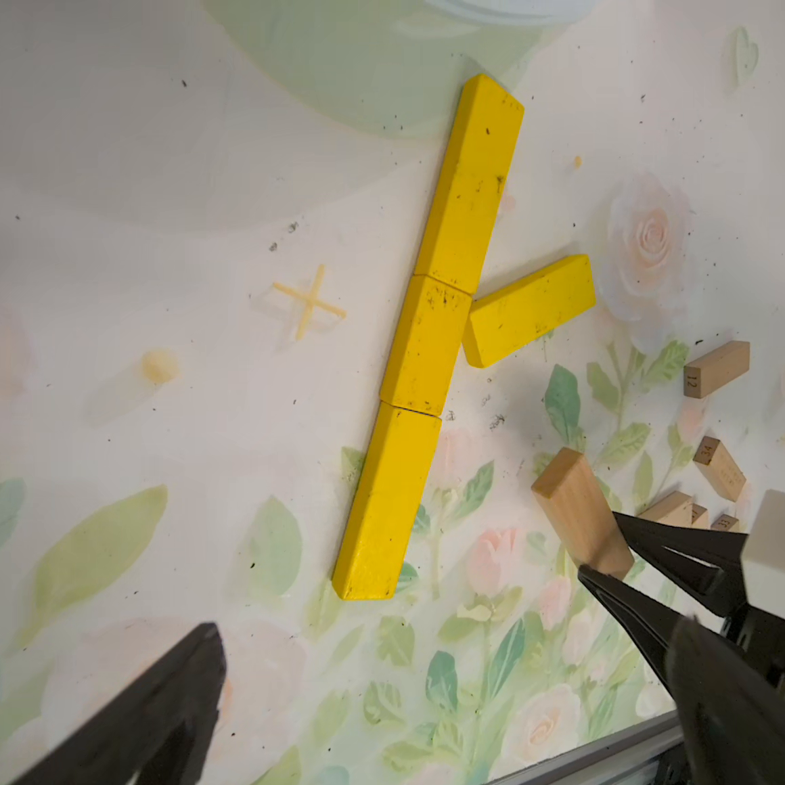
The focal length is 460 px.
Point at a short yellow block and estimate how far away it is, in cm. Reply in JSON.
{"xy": [436, 306], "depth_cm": 21.7}
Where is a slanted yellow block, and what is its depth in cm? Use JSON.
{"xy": [486, 125], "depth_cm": 21.5}
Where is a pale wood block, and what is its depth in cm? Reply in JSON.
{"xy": [568, 492], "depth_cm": 22.9}
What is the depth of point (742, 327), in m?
0.41
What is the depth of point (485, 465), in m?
0.27
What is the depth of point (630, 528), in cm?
25.7
